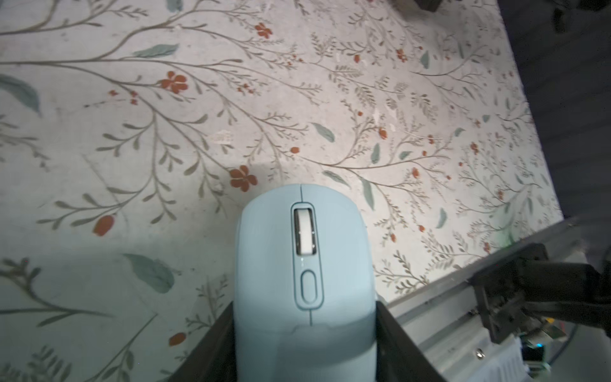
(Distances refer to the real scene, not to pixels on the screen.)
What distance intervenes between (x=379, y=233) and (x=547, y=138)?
499mm

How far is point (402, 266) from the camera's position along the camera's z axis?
0.205 metres

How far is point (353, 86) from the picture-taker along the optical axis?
0.218 meters

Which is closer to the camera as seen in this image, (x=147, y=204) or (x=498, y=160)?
(x=147, y=204)

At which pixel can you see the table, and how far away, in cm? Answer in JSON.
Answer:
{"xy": [165, 132], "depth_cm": 13.4}

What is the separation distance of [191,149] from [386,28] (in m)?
0.267

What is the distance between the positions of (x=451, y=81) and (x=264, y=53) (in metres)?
0.284

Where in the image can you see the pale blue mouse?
[304,238]

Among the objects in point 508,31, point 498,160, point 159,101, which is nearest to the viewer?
point 159,101

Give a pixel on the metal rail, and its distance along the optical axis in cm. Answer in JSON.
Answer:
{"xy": [440, 307], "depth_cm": 21.8}

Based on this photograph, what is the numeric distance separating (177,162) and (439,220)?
260 millimetres

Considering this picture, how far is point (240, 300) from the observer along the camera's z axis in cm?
7.3

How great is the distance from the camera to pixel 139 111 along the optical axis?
0.130 meters

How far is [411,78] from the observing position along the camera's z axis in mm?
267

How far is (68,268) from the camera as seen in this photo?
0.105m

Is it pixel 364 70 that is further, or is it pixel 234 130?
pixel 364 70

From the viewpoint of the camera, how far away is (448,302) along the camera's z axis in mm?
224

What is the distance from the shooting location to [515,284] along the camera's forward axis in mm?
268

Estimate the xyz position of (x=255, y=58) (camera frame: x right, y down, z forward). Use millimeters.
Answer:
(-40, -99, 173)

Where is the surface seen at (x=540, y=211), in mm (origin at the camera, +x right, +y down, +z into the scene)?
(406, 34, 370)
